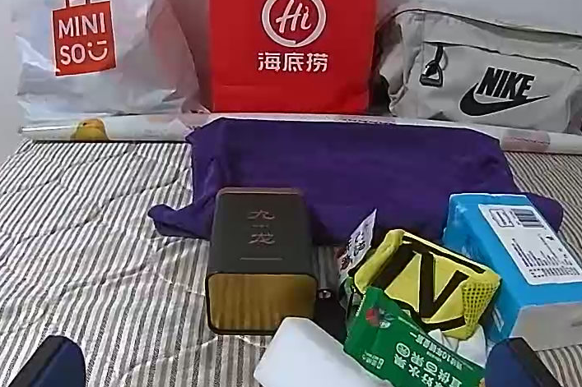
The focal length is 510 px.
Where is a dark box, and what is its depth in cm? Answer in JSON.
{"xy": [262, 259], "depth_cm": 36.2}
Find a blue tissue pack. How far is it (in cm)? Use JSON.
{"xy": [521, 267], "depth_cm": 36.6}
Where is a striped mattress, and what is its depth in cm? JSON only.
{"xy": [97, 287], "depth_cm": 41.5}
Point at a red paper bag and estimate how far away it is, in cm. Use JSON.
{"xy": [295, 16], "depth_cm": 64.5}
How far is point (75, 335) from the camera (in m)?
0.363
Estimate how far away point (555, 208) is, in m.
0.481
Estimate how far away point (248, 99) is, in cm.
70.8
